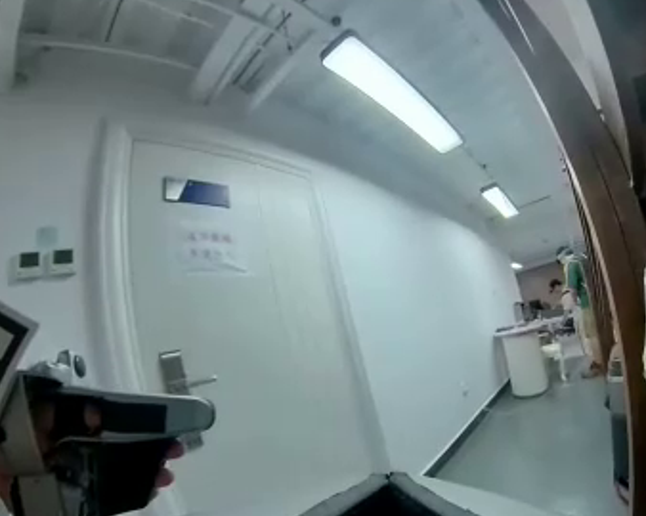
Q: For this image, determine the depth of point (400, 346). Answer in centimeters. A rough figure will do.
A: approx. 171 cm
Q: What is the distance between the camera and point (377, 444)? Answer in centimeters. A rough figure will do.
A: approx. 126 cm
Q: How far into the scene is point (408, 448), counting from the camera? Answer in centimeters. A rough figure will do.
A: approx. 140 cm
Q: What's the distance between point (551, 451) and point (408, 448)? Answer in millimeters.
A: approx. 981 mm
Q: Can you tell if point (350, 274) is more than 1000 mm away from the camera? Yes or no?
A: yes
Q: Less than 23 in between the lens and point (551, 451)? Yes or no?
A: no
